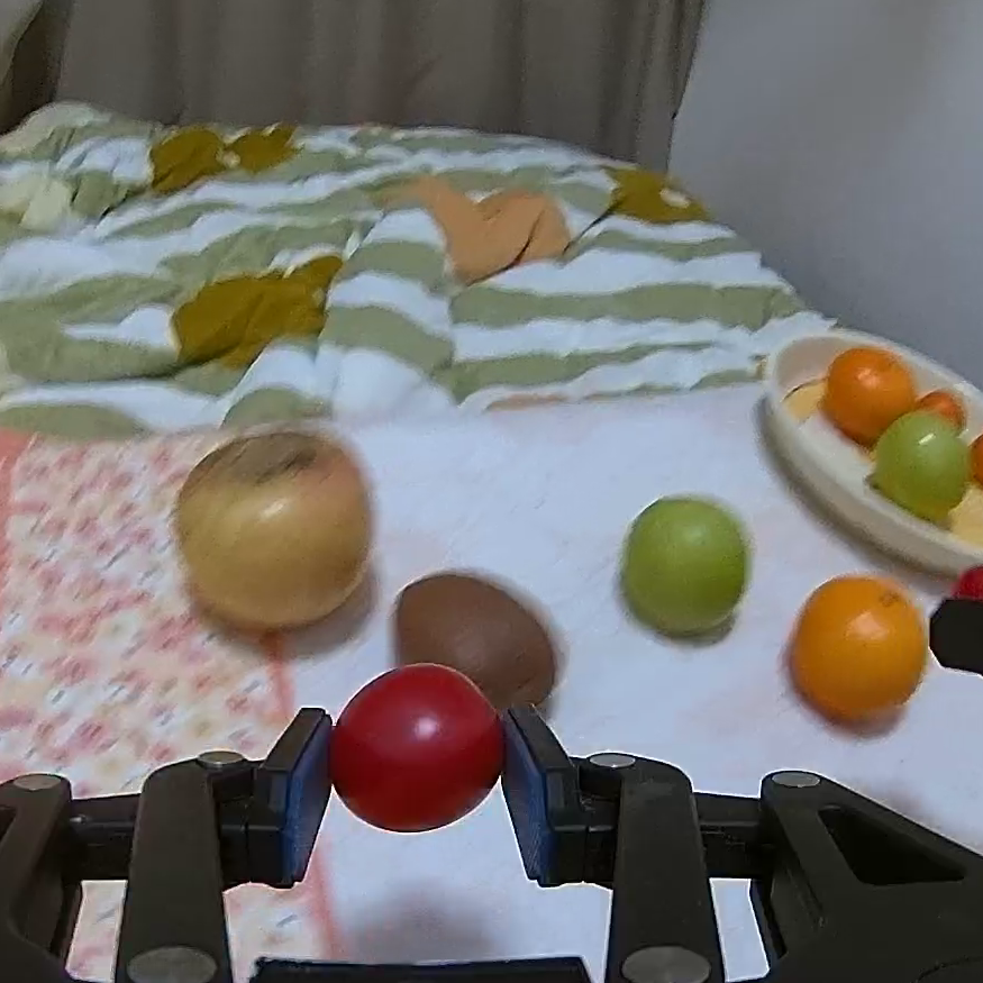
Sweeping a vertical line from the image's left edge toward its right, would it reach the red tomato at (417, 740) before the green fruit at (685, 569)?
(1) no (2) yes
(2) yes

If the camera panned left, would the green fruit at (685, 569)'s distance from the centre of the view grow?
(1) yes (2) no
(1) yes

